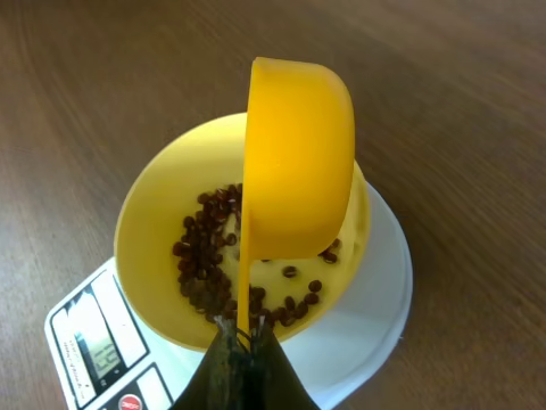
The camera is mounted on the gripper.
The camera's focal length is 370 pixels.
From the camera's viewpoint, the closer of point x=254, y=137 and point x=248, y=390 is point x=248, y=390.
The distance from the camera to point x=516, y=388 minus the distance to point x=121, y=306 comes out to -39 mm.
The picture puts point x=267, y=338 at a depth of 81 mm.
